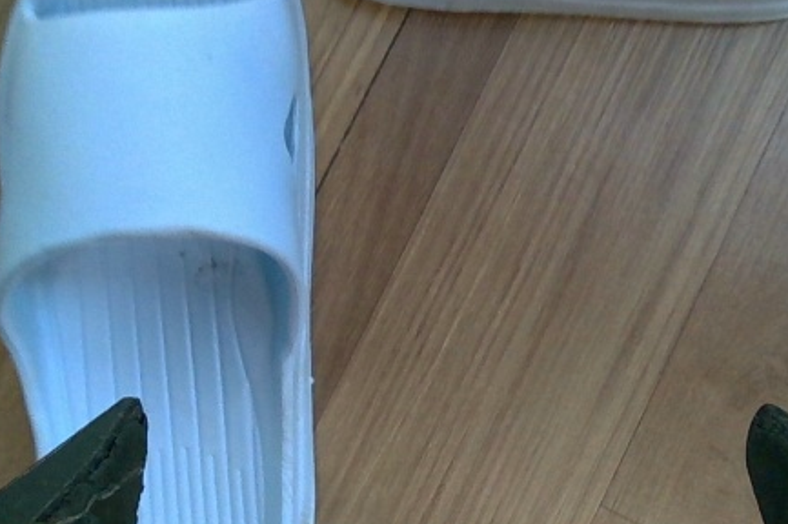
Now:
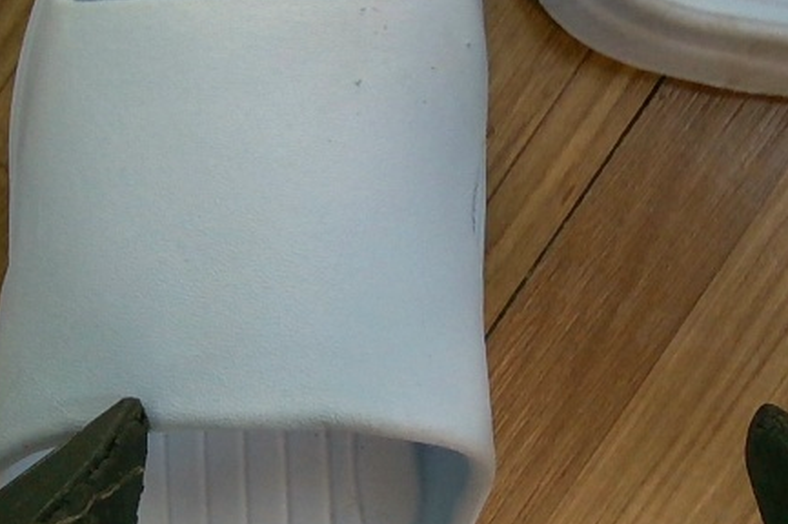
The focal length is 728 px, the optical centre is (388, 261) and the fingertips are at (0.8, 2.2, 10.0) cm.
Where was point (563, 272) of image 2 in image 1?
[362, 140]
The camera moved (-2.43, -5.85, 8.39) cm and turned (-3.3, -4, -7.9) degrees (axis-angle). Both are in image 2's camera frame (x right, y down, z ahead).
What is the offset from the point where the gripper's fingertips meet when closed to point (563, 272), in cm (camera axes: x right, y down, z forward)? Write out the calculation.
Same point in image 1: (362, 140)
Lens distortion: small
With the camera's turn undone = (362, 140) rotated by (3.3, 4, 7.9) degrees = (433, 98)
Parallax in y = 98 - 272 = -174 px
Pixels from centre = 98 - 261 = -163 px
Depth = (focal length · move down - pixels from centre · move ahead) / parallax = (728 · (-5.85) - (-163) · 8.39) / (-174) = (-4258.8 - (-1367.57)) / (-174) = -2891.23 / (-174) = 16.6 cm
Right of the camera = (x - centre x) · depth / focal length = (563 - 388) · 16.6 / 728 = 4.0 cm
Down from the camera = (y - centre y) · depth / focal length = (272 - 261) · 16.6 / 728 = 0.3 cm
Offset = (right, down, depth) - fingertips = (4.0, 0.3, 16.6) - (0.8, 2.2, 10.0) = (3.2, -1.9, 6.6) cm
If I closed now, would that point be between the fingertips? no
